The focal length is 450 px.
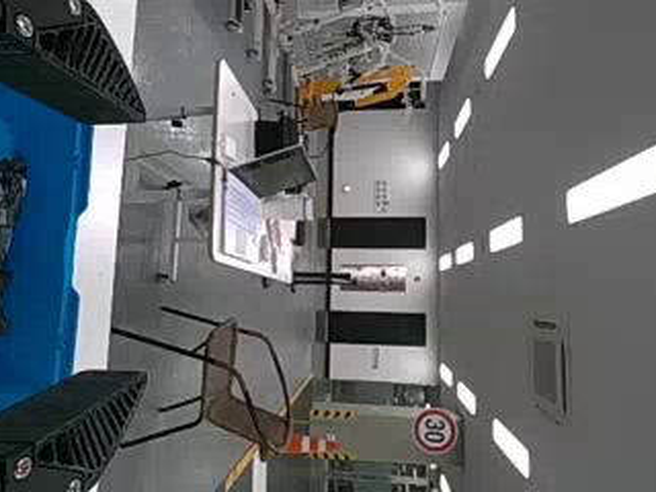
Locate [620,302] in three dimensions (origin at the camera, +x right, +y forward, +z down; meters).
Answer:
(1.927, 3.010, 0.372)

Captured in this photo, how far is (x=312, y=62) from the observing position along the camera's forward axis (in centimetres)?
557.3

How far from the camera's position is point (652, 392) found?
266.8 cm

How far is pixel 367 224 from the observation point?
9.169 m

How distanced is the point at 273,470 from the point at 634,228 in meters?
4.609

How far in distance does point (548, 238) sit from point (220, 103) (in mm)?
3774

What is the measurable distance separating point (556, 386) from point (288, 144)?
11.363ft

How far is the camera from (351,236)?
9231mm

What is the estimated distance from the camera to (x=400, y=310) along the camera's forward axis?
9612 millimetres

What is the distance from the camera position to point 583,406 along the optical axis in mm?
3478

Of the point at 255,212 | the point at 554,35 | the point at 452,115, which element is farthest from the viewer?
the point at 452,115

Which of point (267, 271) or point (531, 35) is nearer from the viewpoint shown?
point (267, 271)

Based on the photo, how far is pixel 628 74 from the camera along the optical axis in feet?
9.556

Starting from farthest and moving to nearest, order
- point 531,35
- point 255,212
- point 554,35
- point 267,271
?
point 531,35
point 554,35
point 267,271
point 255,212

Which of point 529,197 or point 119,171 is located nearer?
point 119,171

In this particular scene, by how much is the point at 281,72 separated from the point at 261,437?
171.15 inches

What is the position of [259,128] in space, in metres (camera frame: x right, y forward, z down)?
(-0.254, 1.626, -0.435)

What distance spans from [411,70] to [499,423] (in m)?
4.746

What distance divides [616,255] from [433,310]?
6626mm

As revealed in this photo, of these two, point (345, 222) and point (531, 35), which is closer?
point (531, 35)

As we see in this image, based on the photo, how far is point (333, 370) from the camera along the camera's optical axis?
9.954 m

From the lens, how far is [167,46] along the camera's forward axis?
2441 millimetres

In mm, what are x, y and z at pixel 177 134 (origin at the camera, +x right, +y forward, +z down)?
(-893, 2589, -663)
